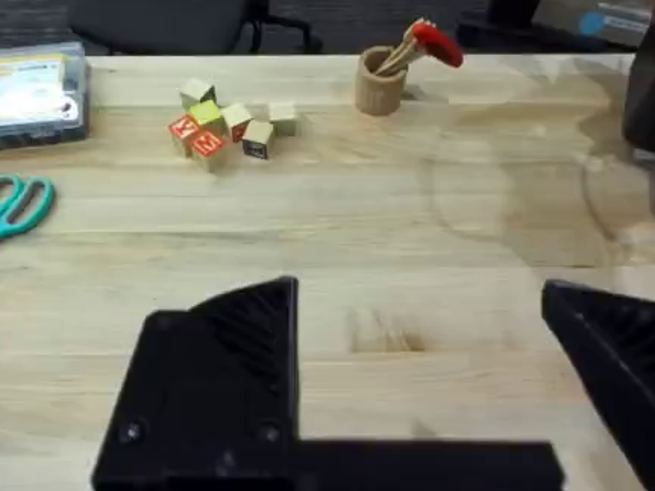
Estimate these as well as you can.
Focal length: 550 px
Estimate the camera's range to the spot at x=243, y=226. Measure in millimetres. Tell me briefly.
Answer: Around 603mm.
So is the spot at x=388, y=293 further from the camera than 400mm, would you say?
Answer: yes
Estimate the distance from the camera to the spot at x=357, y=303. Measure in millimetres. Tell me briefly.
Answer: Roughly 566mm from the viewpoint.
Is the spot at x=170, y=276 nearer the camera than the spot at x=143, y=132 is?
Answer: yes
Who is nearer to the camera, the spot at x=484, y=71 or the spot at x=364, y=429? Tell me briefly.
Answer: Should be the spot at x=364, y=429.
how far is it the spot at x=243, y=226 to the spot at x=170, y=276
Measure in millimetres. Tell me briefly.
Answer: Around 95mm, point to point.
